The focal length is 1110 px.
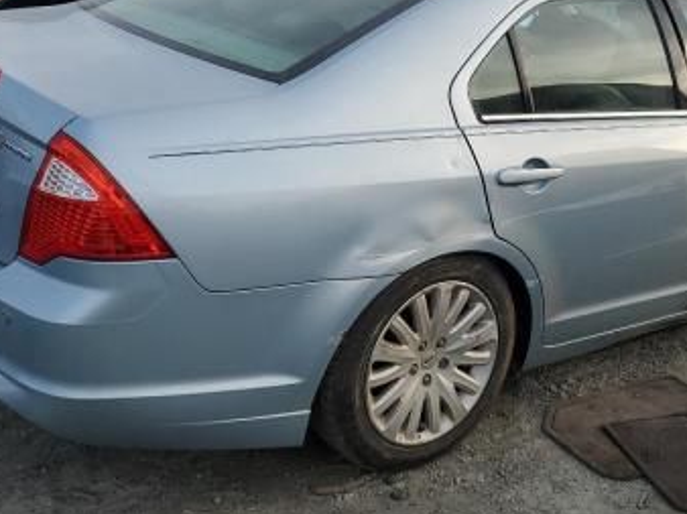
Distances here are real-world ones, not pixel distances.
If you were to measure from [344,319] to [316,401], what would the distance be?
0.29m

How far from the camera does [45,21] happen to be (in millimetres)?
3770

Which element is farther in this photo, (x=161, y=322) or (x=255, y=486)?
(x=255, y=486)

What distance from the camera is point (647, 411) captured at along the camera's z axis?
386 centimetres

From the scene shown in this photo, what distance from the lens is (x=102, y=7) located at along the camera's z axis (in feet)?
12.9

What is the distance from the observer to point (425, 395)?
3.36 metres

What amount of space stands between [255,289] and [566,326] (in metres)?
1.23

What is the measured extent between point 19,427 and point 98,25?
1325mm

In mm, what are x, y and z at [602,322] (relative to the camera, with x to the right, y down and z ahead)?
(890, 224, 3751)

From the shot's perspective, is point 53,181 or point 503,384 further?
point 503,384

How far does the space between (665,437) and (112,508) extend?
5.88 feet

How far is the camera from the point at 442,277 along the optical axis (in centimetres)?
321

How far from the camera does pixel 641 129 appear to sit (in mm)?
3610

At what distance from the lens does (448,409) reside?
11.3 ft

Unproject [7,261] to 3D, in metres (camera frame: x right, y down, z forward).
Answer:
(-0.87, 0.01, 2.96)

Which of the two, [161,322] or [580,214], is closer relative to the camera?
[161,322]

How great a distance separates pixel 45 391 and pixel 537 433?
1.65m

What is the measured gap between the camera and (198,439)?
120 inches

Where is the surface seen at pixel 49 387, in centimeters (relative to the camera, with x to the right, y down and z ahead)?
(-73, 32, 288)

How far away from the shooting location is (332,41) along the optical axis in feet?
10.6

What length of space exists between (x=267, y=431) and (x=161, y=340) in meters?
0.44
